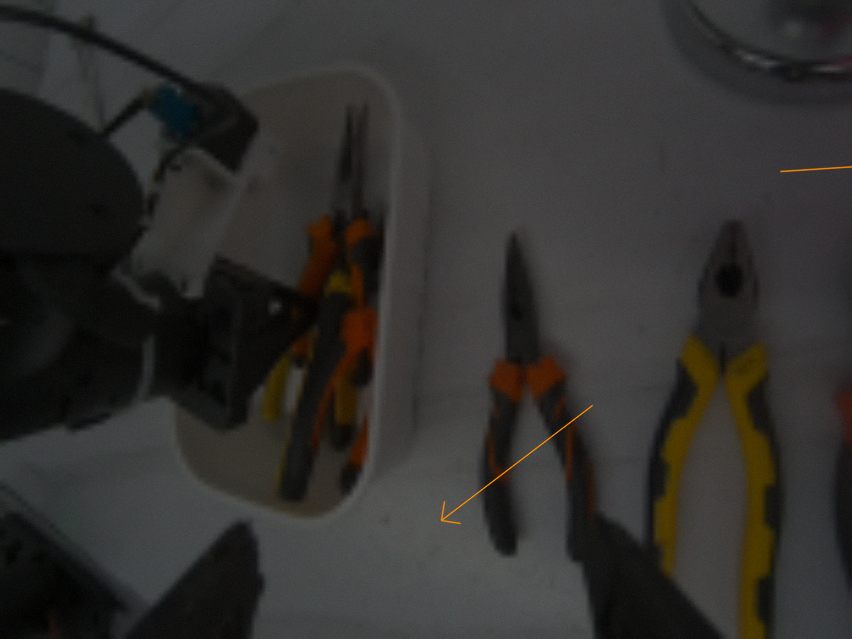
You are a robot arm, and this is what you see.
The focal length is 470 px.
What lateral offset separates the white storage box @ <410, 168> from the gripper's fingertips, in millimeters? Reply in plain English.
9 millimetres to the left.
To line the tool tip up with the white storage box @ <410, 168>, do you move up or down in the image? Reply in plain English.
Shift up, then it points at the white storage box @ <410, 168>.
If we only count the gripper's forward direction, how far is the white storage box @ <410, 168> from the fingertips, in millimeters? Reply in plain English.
Close to 200 millimetres.
